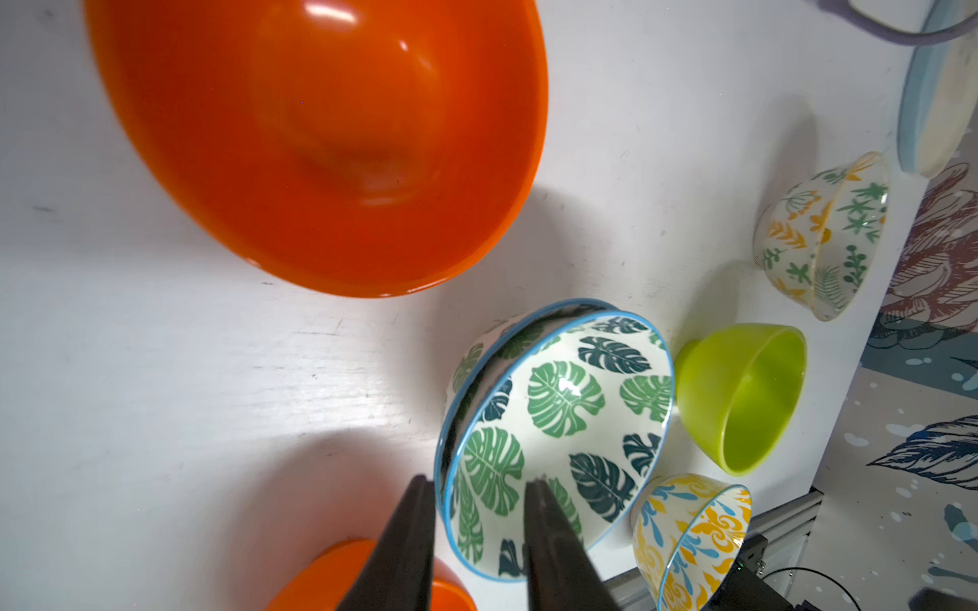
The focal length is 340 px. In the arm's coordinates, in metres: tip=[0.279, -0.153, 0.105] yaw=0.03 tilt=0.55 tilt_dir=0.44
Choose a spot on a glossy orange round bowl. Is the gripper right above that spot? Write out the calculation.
Glossy orange round bowl: at (337, 128)
Where the gripper would land: (446, 438)
Error right in the image ≈ -0.018 m
Error up in the image ≈ 0.098 m
Image right, in the arm's axes = (cos(yaw), sin(yaw)) = (cos(0.03), sin(0.03)) = (1.000, 0.030)
Image up, in the arm's axes = (-sin(yaw), cos(yaw)) = (-0.030, 1.000)
Move = error right × image right + error up × image up = -0.018 × (1.000, 0.030) + 0.098 × (-0.030, 1.000) = (-0.021, 0.097) m
Goal = tip + move = (0.279, -0.153) + (-0.021, 0.097) = (0.258, -0.056) m
Length of the move = √((-0.021)² + 0.097²) = 0.099 m
Lined up (within 0.02 m)? 0.099 ≥ 0.02, so no
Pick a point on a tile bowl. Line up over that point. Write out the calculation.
Tile bowl: at (816, 236)
Where the gripper would land: (446, 438)
Error right in the image ≈ 0.287 m
Error up in the image ≈ 0.050 m
Image right, in the arm's axes = (cos(yaw), sin(yaw)) = (cos(0.03), sin(0.03)) = (1.000, 0.030)
Image up, in the arm's axes = (-sin(yaw), cos(yaw)) = (-0.030, 1.000)
Move = error right × image right + error up × image up = 0.287 × (1.000, 0.030) + 0.050 × (-0.030, 1.000) = (0.285, 0.059) m
Goal = tip + move = (0.279, -0.153) + (0.285, 0.059) = (0.564, -0.094) m
Length of the move = √(0.285² + 0.059²) = 0.291 m
Lined up before moving (within 0.02 m)? 0.291 ≥ 0.02, so no
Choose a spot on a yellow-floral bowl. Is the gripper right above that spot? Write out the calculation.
Yellow-floral bowl: at (690, 518)
Where the gripper would land: (446, 438)
Error right in the image ≈ 0.197 m
Error up in the image ≈ -0.140 m
Image right, in the arm's axes = (cos(yaw), sin(yaw)) = (cos(0.03), sin(0.03)) = (1.000, 0.030)
Image up, in the arm's axes = (-sin(yaw), cos(yaw)) = (-0.030, 1.000)
Move = error right × image right + error up × image up = 0.197 × (1.000, 0.030) + (-0.140) × (-0.030, 1.000) = (0.201, -0.134) m
Goal = tip + move = (0.279, -0.153) + (0.201, -0.134) = (0.480, -0.287) m
Length of the move = √(0.201² + (-0.134)²) = 0.242 m
Lined up (within 0.02 m)? 0.242 ≥ 0.02, so no
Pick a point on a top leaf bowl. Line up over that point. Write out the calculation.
Top leaf bowl: at (572, 412)
Where the gripper would land: (446, 438)
Error right in the image ≈ 0.093 m
Error up in the image ≈ -0.038 m, ignoring height (the point only appears above the landing spot because of the viewpoint)
Image right, in the arm's axes = (cos(yaw), sin(yaw)) = (cos(0.03), sin(0.03)) = (1.000, 0.030)
Image up, in the arm's axes = (-sin(yaw), cos(yaw)) = (-0.030, 1.000)
Move = error right × image right + error up × image up = 0.093 × (1.000, 0.030) + (-0.038) × (-0.030, 1.000) = (0.094, -0.035) m
Goal = tip + move = (0.279, -0.153) + (0.094, -0.035) = (0.373, -0.188) m
Length of the move = √(0.094² + (-0.035)²) = 0.100 m
Lined up before moving (within 0.02 m)? 0.100 ≥ 0.02, so no
